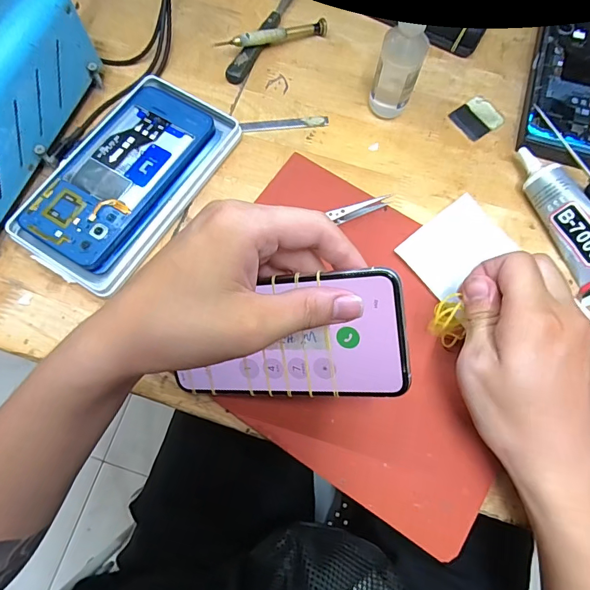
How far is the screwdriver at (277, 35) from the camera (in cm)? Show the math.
Opposite edges: (215, 46), (327, 25)
True span parallel to the image plane ~ 10.4 cm
Span in the image = sqrt((327 - 215)**2 + (46 - 25)**2) = 114 px
Focal length ~ 410 px
Depth = focal length * true span / span in the image = 410 * 10.4 / 114 = 37.4 cm
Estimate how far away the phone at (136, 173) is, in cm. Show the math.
Opposite edges: (205, 102), (50, 271)
True span parallel to the image plane ~ 18.6 cm
Span in the image = sqrt((205 - 50)**2 + (271 - 102)**2) = 229 px
Depth = focal length * true span / span in the image = 410 * 18.6 / 229 = 33.3 cm
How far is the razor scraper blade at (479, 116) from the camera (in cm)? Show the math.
Opposite edges: (458, 129), (493, 106)
True span parallel to the image plane ~ 3.7 cm
Span in the image = sqrt((493 - 458)**2 + (129 - 106)**2) = 42 px
Depth = focal length * true span / span in the image = 410 * 3.7 / 42 = 36.1 cm
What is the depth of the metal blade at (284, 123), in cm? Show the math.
Opposite edges: (241, 127), (328, 121)
True span parallel to the image plane ~ 7.7 cm
Span in the image = sqrt((328 - 241)**2 + (127 - 121)**2) = 87 px
Depth = focal length * true span / span in the image = 410 * 7.7 / 87 = 36.3 cm
